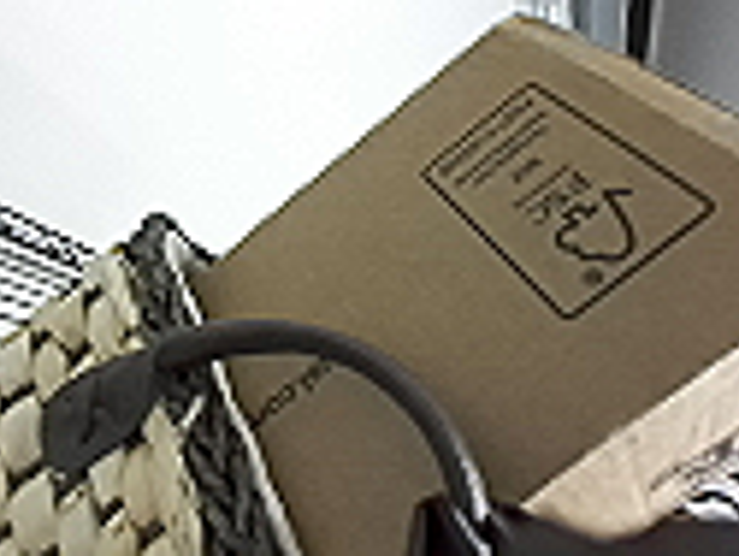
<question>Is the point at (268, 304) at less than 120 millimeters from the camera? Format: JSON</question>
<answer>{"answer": false}</answer>
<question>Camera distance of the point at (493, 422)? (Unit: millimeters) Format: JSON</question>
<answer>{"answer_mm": 123}</answer>
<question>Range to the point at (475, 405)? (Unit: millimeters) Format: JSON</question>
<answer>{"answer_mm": 126}</answer>
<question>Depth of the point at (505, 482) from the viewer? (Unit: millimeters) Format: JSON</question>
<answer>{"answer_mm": 118}</answer>
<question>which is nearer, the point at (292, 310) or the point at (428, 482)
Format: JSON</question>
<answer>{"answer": "point at (428, 482)"}</answer>
